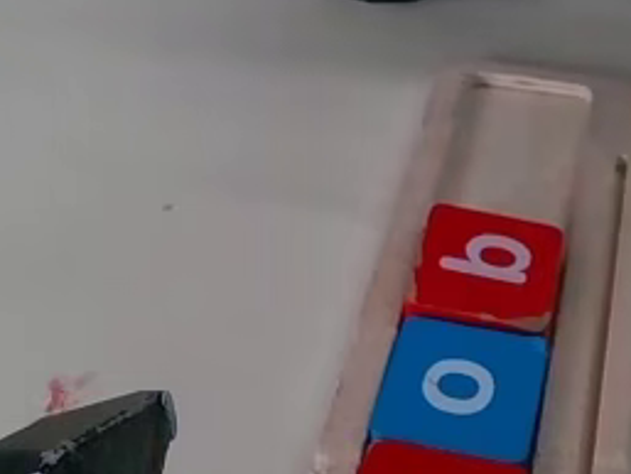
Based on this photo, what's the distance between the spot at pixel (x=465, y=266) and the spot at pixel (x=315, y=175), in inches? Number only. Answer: 2.0
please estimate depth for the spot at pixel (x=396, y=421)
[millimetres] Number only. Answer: 183
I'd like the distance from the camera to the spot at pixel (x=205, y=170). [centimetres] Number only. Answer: 24.4
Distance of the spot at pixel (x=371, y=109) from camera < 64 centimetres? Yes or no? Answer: Yes
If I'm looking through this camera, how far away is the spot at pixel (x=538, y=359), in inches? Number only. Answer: 7.5
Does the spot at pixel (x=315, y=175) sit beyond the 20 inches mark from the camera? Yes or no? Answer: No
